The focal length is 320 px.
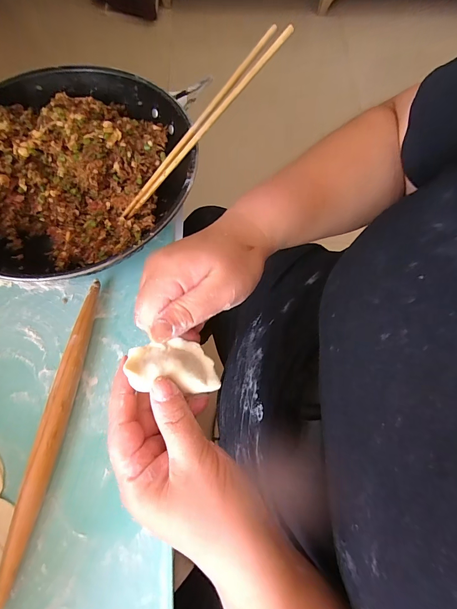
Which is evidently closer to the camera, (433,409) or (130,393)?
(433,409)

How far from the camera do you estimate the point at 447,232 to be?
0.576 feet

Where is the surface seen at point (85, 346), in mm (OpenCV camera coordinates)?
(-164, 48, 350)

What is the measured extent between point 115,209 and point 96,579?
16.02 inches

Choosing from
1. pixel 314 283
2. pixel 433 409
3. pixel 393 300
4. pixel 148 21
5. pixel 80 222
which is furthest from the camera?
pixel 148 21

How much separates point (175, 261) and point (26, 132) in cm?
36.8

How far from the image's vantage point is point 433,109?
264 mm

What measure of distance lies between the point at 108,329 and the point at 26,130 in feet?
0.919

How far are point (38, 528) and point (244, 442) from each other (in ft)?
0.715

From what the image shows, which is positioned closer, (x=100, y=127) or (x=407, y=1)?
(x=100, y=127)

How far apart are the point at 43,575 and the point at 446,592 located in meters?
0.332

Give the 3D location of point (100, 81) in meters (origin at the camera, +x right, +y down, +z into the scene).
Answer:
(-0.174, -0.298, 0.428)

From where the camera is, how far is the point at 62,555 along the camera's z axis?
286 millimetres

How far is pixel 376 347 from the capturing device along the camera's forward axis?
0.180 metres

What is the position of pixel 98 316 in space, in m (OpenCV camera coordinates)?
(-0.163, 0.015, 0.383)

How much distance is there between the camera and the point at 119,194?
0.412m

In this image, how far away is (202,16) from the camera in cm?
162.5

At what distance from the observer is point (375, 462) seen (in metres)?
0.164

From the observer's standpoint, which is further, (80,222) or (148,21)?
(148,21)

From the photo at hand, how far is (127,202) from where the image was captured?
16.28 inches

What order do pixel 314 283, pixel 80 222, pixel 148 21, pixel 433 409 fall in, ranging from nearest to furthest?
1. pixel 433 409
2. pixel 314 283
3. pixel 80 222
4. pixel 148 21

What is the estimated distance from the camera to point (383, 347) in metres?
0.178

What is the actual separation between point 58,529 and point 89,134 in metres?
0.441
